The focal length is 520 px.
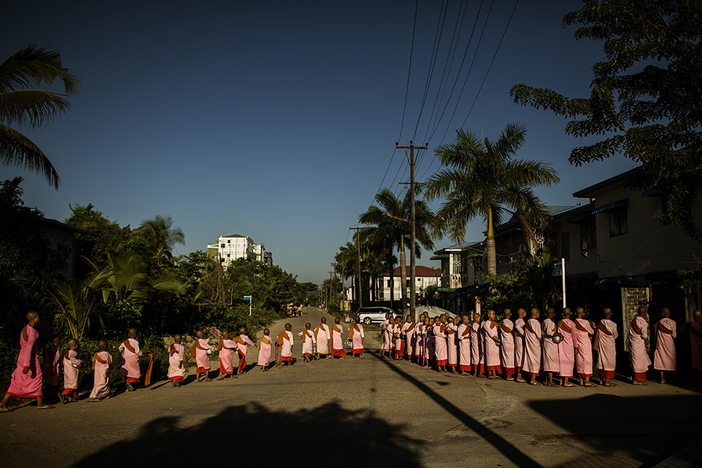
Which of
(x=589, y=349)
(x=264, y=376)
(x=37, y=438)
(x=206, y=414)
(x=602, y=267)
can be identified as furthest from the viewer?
(x=602, y=267)

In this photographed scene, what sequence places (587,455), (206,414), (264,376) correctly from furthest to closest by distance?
(264,376) → (206,414) → (587,455)

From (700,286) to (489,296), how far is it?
9498 mm

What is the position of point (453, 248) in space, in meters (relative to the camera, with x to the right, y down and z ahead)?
(7.56, 1.09, 38.84)

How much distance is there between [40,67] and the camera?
1225cm

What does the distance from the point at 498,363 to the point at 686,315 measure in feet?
14.1

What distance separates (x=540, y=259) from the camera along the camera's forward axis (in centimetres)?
1809

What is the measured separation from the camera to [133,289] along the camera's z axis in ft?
51.9

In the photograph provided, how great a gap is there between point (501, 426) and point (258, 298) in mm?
43152

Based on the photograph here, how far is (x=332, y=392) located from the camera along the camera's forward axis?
10898 mm

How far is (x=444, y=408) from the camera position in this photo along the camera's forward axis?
9.08m

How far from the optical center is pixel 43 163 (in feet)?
40.4

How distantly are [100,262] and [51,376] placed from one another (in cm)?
1595

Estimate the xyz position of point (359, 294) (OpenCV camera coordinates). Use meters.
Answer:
(0.85, 5.82, 50.53)

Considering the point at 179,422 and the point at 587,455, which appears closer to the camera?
the point at 587,455

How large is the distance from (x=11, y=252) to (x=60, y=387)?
4107 mm

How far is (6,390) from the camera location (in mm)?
10250

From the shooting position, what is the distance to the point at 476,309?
74.0ft

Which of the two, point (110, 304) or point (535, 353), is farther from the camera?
point (110, 304)

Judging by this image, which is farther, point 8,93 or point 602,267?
point 602,267

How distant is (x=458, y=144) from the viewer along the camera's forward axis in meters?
22.8

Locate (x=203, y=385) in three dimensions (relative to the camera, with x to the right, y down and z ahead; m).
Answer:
(-3.68, 3.77, 13.05)

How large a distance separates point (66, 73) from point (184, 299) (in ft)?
40.7
